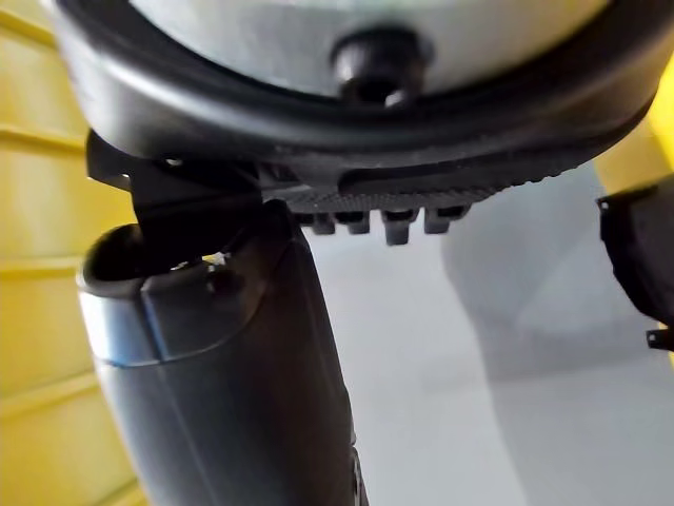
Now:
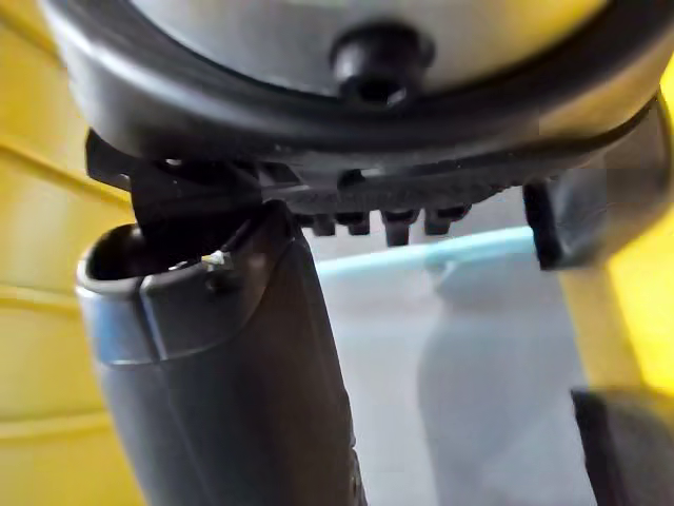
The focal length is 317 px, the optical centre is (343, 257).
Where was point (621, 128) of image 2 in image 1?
on the gripper
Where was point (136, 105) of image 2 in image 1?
on the gripper
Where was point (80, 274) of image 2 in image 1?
on the gripper
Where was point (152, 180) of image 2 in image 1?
on the gripper
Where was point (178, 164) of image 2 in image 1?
on the gripper
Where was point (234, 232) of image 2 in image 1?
on the gripper
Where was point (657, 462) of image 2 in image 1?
out of view
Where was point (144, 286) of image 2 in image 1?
on the gripper
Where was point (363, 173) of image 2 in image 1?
on the gripper
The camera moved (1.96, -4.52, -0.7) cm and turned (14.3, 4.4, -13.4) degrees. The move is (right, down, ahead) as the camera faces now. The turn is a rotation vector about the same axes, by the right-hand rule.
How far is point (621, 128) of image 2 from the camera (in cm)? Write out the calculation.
Match in image 1: it moves with the camera, so can't triangulate
Estimated depth ~ 6.2 cm
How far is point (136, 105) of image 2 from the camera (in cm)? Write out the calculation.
Match in image 1: it moves with the camera, so can't triangulate
Estimated depth ~ 5.5 cm
